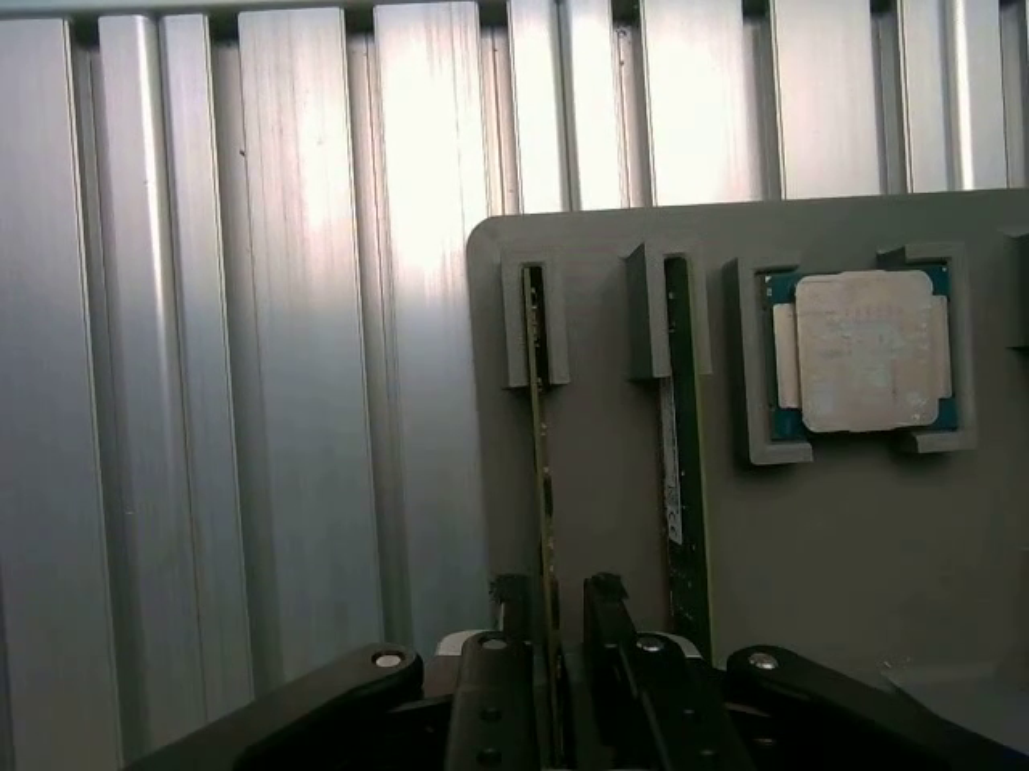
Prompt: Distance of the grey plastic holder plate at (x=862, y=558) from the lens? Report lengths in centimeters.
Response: 18.4

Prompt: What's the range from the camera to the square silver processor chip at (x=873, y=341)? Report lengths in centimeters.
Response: 17.0

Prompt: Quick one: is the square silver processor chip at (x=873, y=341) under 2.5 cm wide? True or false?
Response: False

